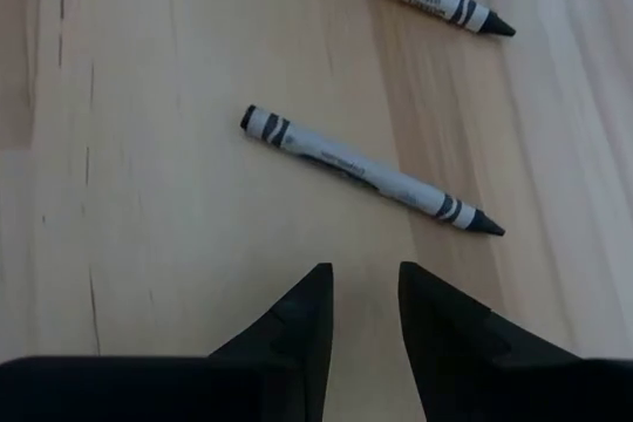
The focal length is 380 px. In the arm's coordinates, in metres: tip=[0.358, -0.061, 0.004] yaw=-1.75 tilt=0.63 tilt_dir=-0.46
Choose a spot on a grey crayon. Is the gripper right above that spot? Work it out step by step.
Grey crayon: pixel (365, 170)
Where the gripper would land: (357, 279)
Error right in the picture ≈ 0.001 m
Error up in the picture ≈ 0.034 m
Picture right, in the arm's axes = (cos(yaw), sin(yaw)) = (cos(-1.75), sin(-1.75)) = (-0.178, -0.984)
Picture up, in the arm's axes = (-sin(yaw), cos(yaw)) = (0.984, -0.178)
Move = error right × picture right + error up × picture up = 0.001 × (-0.178, -0.984) + 0.034 × (0.984, -0.178) = (0.033, -0.007) m
New position = tip + move = (0.358, -0.061) + (0.033, -0.007) = (0.391, -0.068) m
Distance to move = √(0.033² + (-0.007)²) = 0.034 m
Lined up (within 0.02 m)? 0.034 ≥ 0.02, so no
